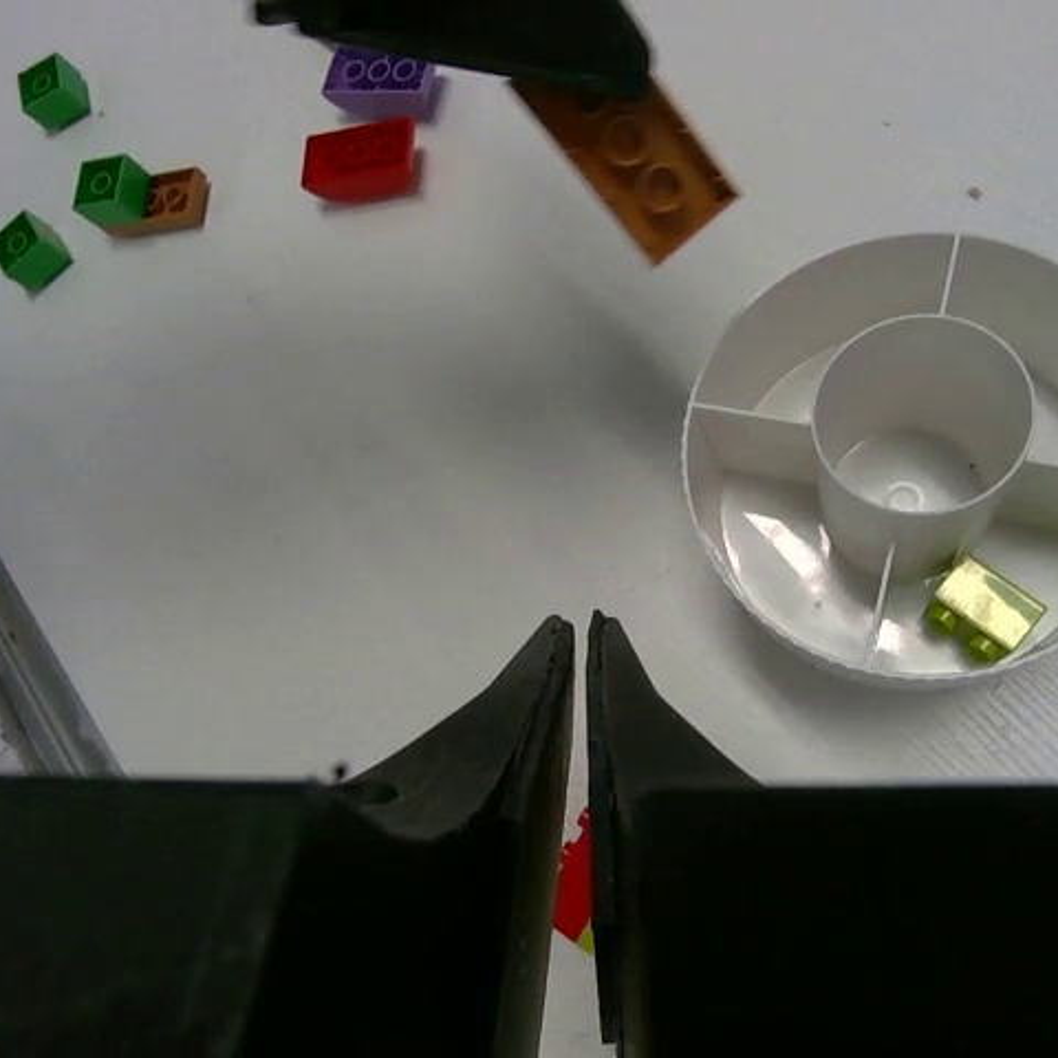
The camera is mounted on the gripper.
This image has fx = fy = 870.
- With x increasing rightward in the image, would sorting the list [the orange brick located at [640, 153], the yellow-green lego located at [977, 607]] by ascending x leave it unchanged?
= yes
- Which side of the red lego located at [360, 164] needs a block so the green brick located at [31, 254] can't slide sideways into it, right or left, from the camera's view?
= left
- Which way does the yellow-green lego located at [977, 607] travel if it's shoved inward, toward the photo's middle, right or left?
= left
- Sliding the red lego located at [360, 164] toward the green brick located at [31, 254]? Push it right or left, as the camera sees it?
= left
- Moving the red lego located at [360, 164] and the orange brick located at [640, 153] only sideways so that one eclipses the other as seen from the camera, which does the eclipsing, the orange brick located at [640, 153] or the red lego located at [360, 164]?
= the orange brick
